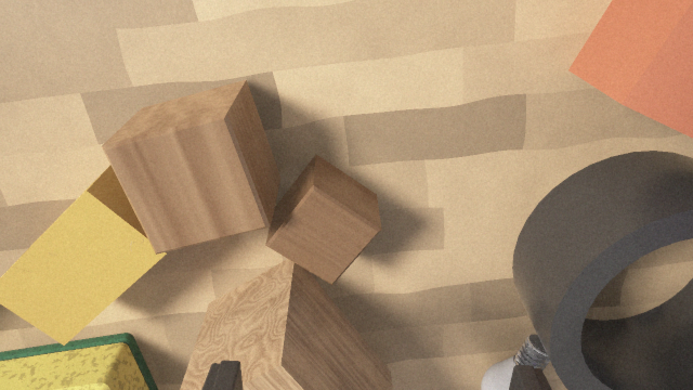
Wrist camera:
<question>Give me the depth of the surface at column 283, row 312.</question>
<answer>8.1 inches.</answer>
<question>I want to know how far the cube at pixel column 324, row 220 is from the camera.</question>
<answer>7.7 inches.</answer>
<question>Please identify which of the bulb at pixel column 504, row 368 and the block at pixel column 79, row 262 is nearest the camera.</question>
<answer>The block.</answer>
<question>The surface at column 495, row 315 vs the surface at column 382, row 141, which is nearer the lens?</question>
<answer>The surface at column 382, row 141.</answer>
<question>Distance of the surface at column 475, row 183 from the lens?</question>
<answer>8.8 inches.</answer>
